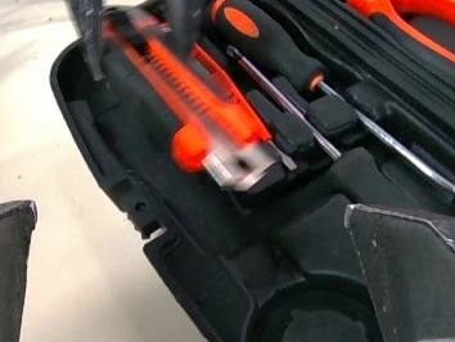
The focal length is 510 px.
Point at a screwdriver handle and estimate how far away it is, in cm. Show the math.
Location: (248, 28)
Endpoints: (253, 61), (279, 26)
Apparent size = √((279 − 253)² + (61 − 26)²) = 44 px
Real size ≈ 2.3 cm
Distance = focal length × real size / apparent size = 510 × 2.3 / 44 = 26.7 cm
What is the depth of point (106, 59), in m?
0.228
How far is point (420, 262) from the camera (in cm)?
7.7
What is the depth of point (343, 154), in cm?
21.7
